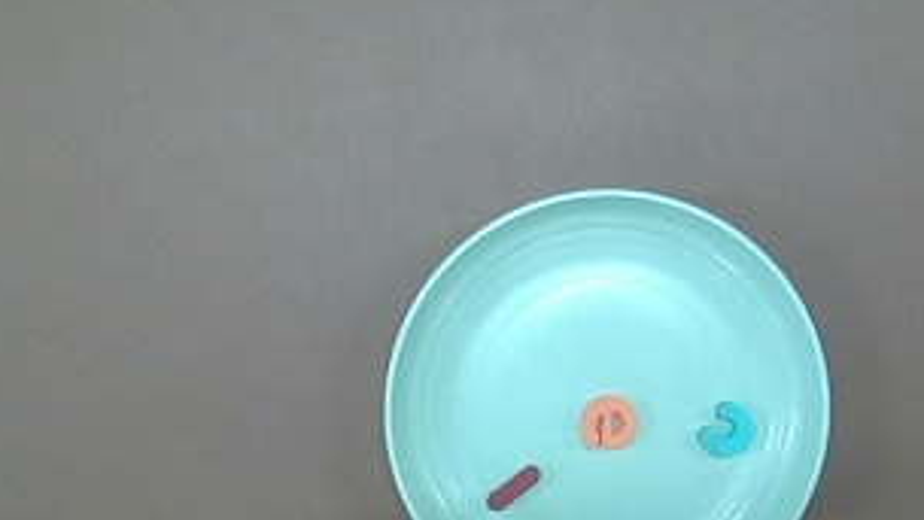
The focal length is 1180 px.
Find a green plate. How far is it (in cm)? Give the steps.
Position in the image: (609, 293)
Opposite edges: (384, 410), (828, 410)
Apparent size = 828 − 384 = 444 px
Real size ≈ 19.7 cm
Depth = focal length × real size / apparent size = 1180 × 19.7 / 444 = 52.4 cm
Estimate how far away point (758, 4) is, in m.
0.529
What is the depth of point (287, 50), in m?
0.538
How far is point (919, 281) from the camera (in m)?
0.539
